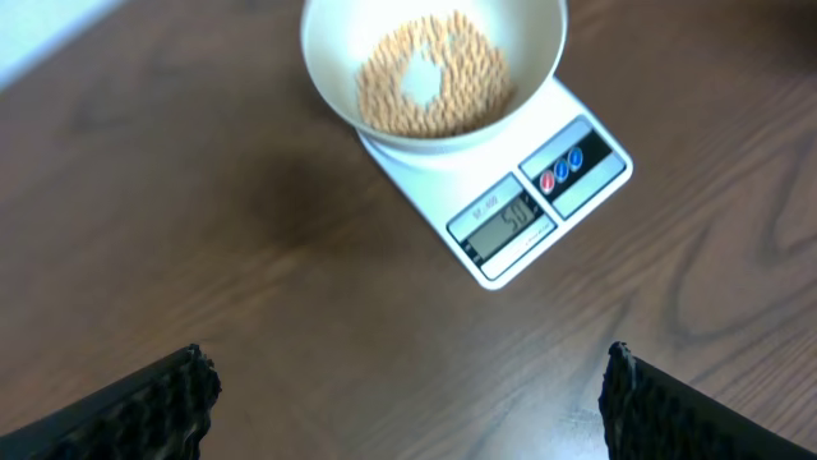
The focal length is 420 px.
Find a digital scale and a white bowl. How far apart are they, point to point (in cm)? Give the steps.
Digital scale: at (503, 193), depth ≈ 32.2 cm
White bowl: at (345, 24), depth ≈ 31.0 cm
Difference across the image ≈ 17.4 cm
Depth difference = 32.2 − 31.0 = 1.2 cm
Distance = √(difference across the image² + depth difference²) = √(17.4² + 1.2²) = 17.4 cm
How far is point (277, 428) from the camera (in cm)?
31.5
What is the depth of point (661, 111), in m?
0.351
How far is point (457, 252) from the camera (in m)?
0.316
